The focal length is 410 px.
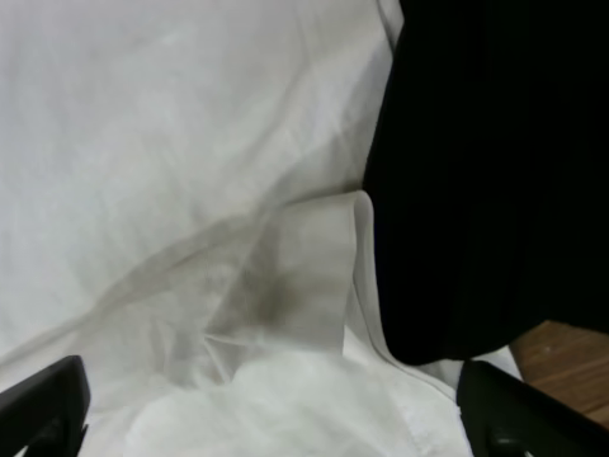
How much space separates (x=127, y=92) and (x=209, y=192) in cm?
4.9

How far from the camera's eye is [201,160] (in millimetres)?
151

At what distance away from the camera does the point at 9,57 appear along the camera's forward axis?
15.8 centimetres

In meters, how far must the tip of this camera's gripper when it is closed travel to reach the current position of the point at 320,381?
0.07

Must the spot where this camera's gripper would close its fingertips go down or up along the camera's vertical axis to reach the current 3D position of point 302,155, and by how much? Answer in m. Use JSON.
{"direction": "up", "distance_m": 0.060}

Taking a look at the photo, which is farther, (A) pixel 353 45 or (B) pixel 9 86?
(B) pixel 9 86

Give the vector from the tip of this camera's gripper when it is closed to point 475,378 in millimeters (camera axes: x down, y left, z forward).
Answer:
(-2, -42, -4)

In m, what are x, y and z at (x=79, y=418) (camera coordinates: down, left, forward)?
(0.042, 0.050, 0.088)

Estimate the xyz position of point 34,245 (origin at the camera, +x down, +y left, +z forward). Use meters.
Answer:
(0.007, 0.117, 0.172)

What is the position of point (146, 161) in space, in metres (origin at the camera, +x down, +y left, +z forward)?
(-0.026, 0.061, 0.155)

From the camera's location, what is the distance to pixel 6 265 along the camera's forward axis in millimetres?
177

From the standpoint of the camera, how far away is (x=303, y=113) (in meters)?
0.14

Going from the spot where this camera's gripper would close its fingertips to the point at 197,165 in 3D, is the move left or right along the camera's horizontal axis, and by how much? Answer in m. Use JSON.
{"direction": "left", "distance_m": 0.035}

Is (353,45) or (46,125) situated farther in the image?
(46,125)

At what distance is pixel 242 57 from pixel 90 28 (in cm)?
6.2

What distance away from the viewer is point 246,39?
0.14 m

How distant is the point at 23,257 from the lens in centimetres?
17.4

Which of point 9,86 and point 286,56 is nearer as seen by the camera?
point 286,56

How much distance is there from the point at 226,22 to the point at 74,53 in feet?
0.21

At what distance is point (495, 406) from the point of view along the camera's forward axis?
0.08 meters

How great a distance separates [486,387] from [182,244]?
11.5cm

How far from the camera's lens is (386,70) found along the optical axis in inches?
5.23

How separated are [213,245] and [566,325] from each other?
0.12 meters

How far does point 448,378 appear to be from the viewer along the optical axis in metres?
0.15
